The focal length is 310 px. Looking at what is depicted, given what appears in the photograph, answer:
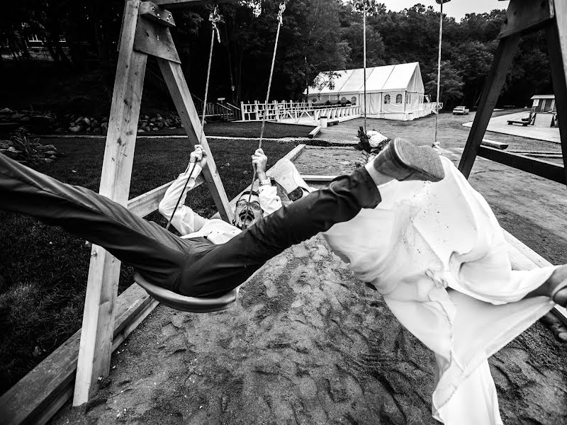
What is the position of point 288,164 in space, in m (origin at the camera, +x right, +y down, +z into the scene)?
(0.04, -0.34, 2.18)

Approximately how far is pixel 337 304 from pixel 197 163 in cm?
175

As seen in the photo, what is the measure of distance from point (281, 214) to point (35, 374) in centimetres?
179

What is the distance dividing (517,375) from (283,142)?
31.8 ft

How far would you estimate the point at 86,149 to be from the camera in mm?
8249

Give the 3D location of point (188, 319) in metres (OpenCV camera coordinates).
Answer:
(-0.80, 0.91, 2.64)

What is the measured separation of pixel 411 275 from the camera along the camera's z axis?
161 cm

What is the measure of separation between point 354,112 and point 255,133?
1688cm

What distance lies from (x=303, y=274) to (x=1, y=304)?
254 centimetres

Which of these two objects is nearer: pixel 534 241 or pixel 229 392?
pixel 229 392

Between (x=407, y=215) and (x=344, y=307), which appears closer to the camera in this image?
(x=407, y=215)

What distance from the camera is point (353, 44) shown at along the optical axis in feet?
129

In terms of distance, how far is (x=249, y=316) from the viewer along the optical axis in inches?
103

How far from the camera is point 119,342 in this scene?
2331 mm

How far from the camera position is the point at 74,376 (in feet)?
6.44

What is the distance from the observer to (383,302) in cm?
274

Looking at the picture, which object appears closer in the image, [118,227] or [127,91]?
[118,227]

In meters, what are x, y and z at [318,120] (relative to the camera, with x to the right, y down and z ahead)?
(2.26, -5.88, 19.43)

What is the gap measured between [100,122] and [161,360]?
13.0 meters

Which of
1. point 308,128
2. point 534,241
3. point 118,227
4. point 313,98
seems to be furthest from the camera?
point 313,98

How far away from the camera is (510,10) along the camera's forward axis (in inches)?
91.6

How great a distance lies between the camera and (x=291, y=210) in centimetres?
153

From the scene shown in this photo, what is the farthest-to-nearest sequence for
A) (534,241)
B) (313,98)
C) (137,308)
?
(313,98) → (534,241) → (137,308)
